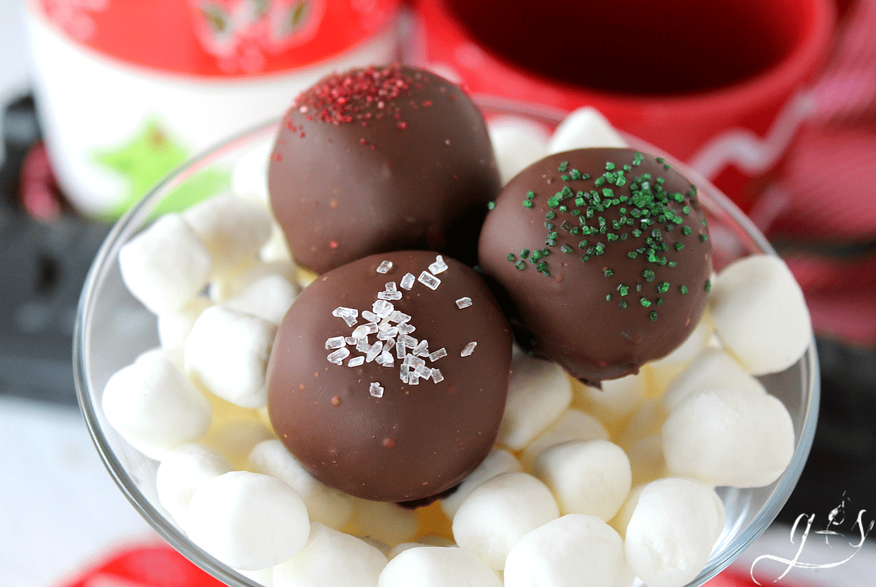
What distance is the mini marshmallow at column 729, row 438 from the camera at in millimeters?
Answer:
148 mm
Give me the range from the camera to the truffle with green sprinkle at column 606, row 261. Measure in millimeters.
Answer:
143 mm
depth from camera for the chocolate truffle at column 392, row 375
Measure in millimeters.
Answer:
137 mm
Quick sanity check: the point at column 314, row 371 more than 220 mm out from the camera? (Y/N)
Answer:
N
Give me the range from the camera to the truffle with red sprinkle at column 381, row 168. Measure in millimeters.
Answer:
150 mm
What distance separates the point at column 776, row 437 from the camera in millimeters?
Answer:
150 mm
